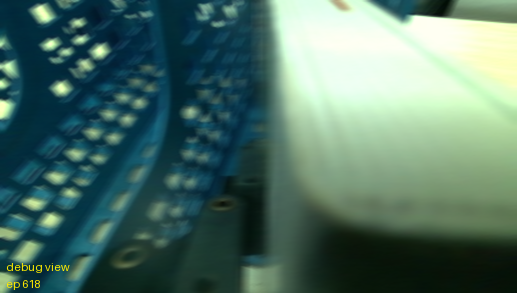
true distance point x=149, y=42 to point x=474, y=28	37 centimeters
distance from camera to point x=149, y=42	23 centimeters
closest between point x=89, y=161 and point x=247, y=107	point x=89, y=161
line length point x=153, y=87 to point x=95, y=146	8 centimeters
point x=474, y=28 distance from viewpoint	32 centimeters
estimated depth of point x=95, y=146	19 centimeters
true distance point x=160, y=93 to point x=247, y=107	9 centimeters
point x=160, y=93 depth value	25 centimeters
